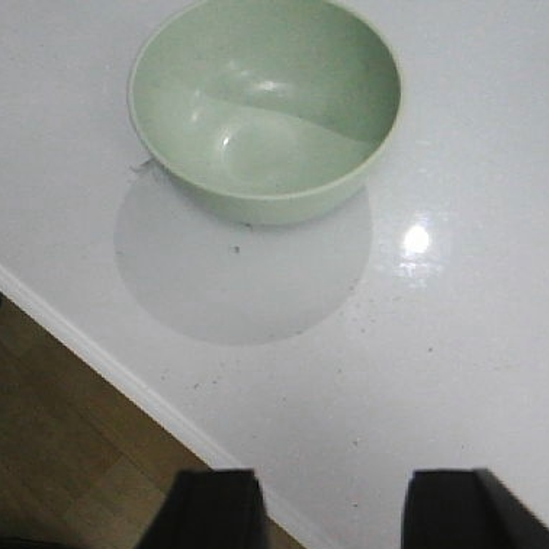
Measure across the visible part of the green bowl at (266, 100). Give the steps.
Physical size ≈ 12.7 cm
Edges: (131, 111), (397, 111)
Apparent size = 397 - 131 = 266 px
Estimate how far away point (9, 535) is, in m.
1.087
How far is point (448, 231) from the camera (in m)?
0.386
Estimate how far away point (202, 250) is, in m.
0.377
